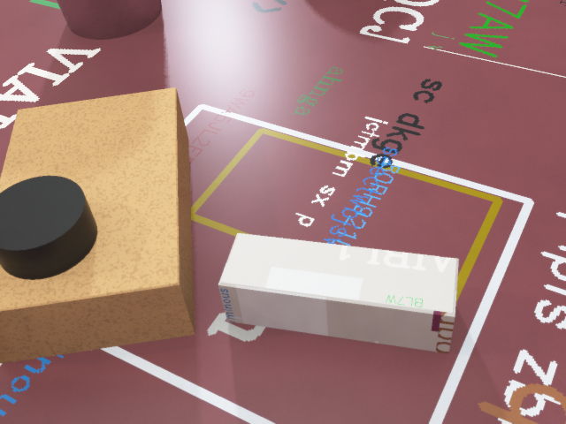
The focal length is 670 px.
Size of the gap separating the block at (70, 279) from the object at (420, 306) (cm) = 1.1
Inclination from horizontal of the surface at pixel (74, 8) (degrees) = 86
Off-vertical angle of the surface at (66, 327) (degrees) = 0
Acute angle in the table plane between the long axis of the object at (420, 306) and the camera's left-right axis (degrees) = 13
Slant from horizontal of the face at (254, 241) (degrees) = 0
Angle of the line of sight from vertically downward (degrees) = 44
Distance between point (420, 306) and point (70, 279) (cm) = 11.0
